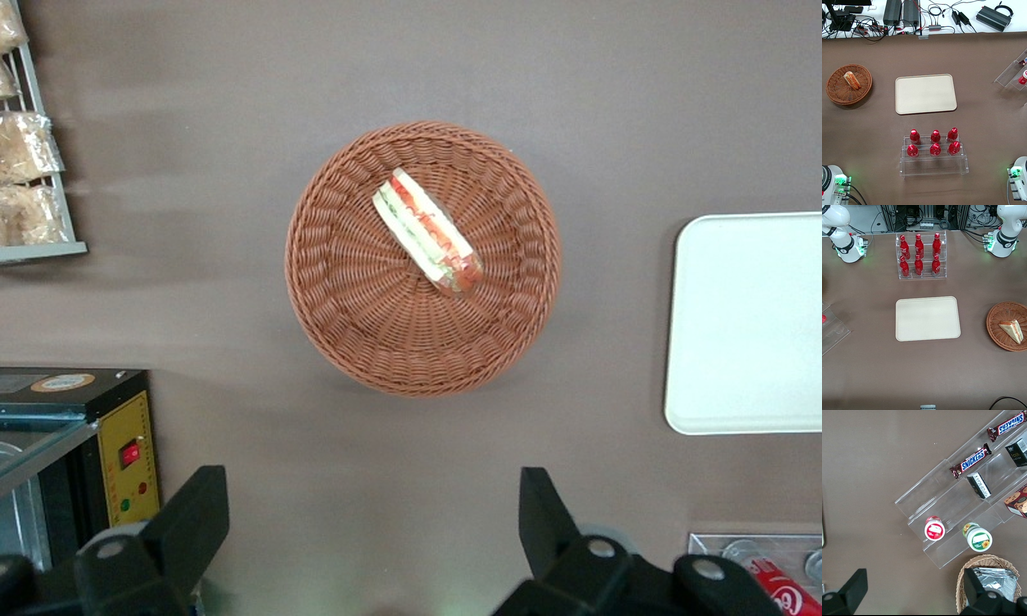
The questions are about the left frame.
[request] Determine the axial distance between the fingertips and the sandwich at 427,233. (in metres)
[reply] Around 0.325 m forward.
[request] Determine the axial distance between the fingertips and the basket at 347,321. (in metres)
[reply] Around 0.423 m forward.
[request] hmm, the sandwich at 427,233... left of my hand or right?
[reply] For the sandwich at 427,233, it's right.
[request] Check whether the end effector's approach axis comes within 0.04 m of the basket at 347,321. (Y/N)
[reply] N
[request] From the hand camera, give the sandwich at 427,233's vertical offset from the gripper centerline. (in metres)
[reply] Move 0.076 m up.
